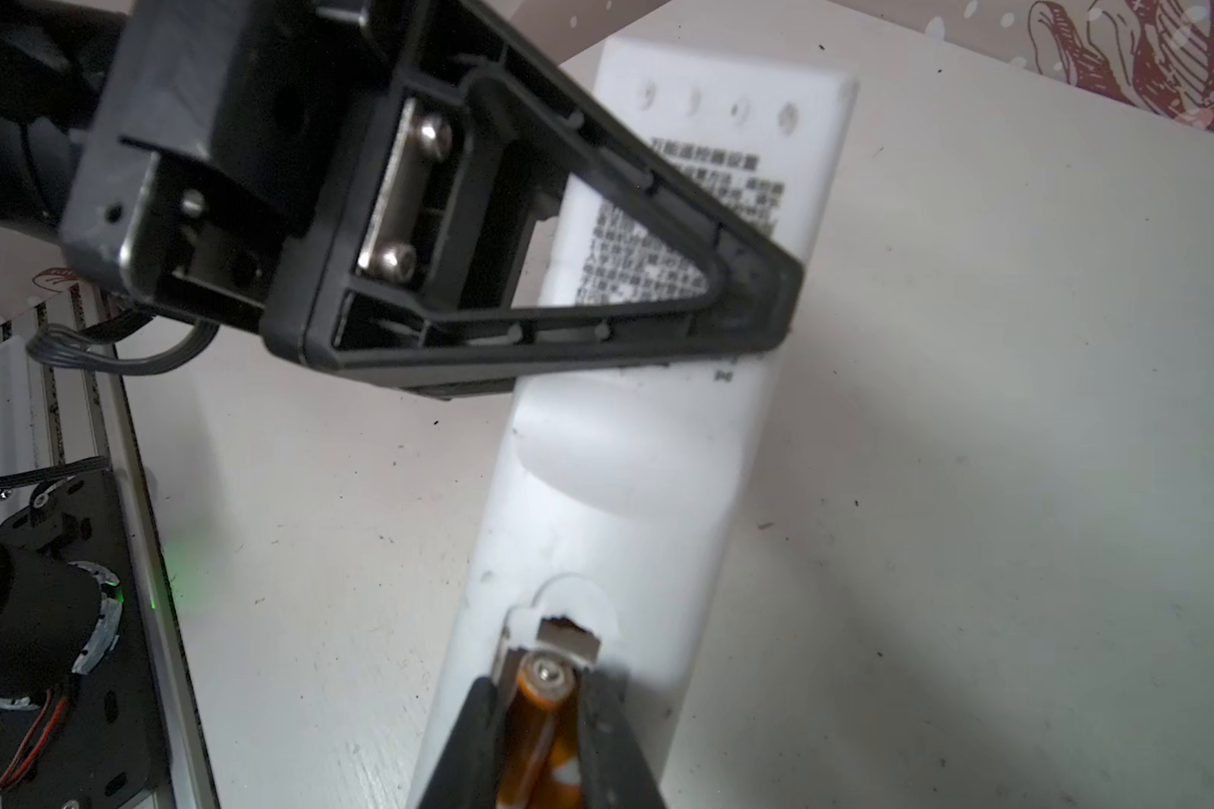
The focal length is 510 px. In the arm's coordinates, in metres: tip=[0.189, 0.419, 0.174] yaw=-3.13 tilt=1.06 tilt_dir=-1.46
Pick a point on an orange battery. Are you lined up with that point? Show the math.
Orange battery: pixel (545, 675)
Where the gripper would land if lowered straight down: (534, 698)
Error right in the picture ≈ 0.003 m
Error up in the picture ≈ 0.002 m
Picture right, in the arm's axes = (cos(yaw), sin(yaw)) = (cos(-3.13), sin(-3.13)) = (-1.000, -0.012)
Picture up, in the arm's axes = (-sin(yaw), cos(yaw)) = (0.012, -1.000)
Move = error right * picture right + error up * picture up = 0.003 * (-1.000, -0.012) + 0.002 * (0.012, -1.000) = (-0.003, -0.002) m
New position = tip + move = (0.189, 0.419) + (-0.003, -0.002) = (0.186, 0.417) m
Distance to move = sqrt((-0.003)^2 + (-0.002)^2) = 0.004 m
Lined up (within 0.02 m)? 0.004 < 0.02, so yes
